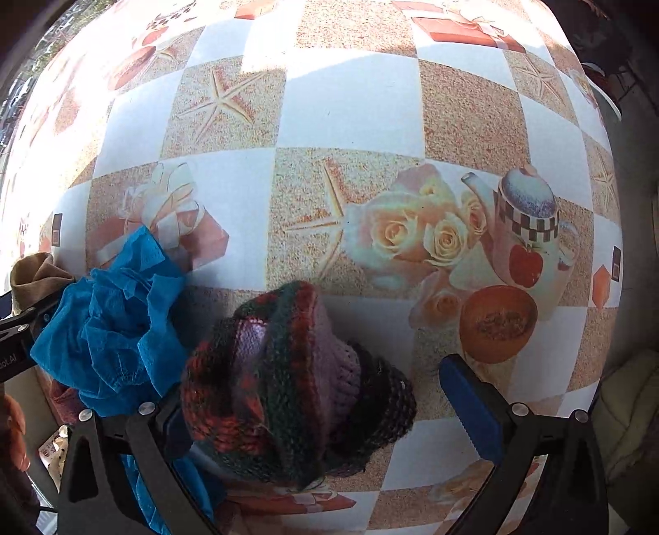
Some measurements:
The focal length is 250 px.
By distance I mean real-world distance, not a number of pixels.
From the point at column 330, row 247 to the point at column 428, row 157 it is six centimetres.
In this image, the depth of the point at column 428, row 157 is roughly ten centimetres.
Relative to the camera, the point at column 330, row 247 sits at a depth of ten centimetres.
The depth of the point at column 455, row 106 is nine centimetres.
